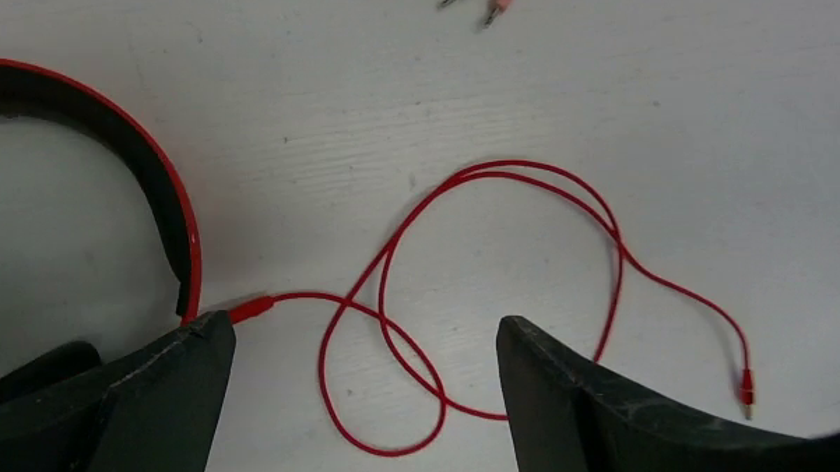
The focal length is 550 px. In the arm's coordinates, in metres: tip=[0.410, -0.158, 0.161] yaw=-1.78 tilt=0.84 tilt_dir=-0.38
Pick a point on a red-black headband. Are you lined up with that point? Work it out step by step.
Red-black headband: at (157, 176)
Spot straight below the gripper: (323, 281)
Offset right in the image ≈ -0.077 m
Offset up in the image ≈ 0.050 m
Image right, in the arm's axes = (cos(yaw), sin(yaw)) = (cos(-1.78), sin(-1.78)) = (-0.208, -0.978)
Image up, in the arm's axes = (-sin(yaw), cos(yaw)) = (0.978, -0.208)
Move = offset right · image right + offset up · image up = -0.077 · (-0.208, -0.978) + 0.050 · (0.978, -0.208) = (0.065, 0.065) m
Goal = tip + move = (0.410, -0.158) + (0.065, 0.065) = (0.475, -0.093) m
Length of the move = √(0.065² + 0.065²) = 0.092 m
Lined up (within 0.02 m)? 0.092 ≥ 0.02, so no
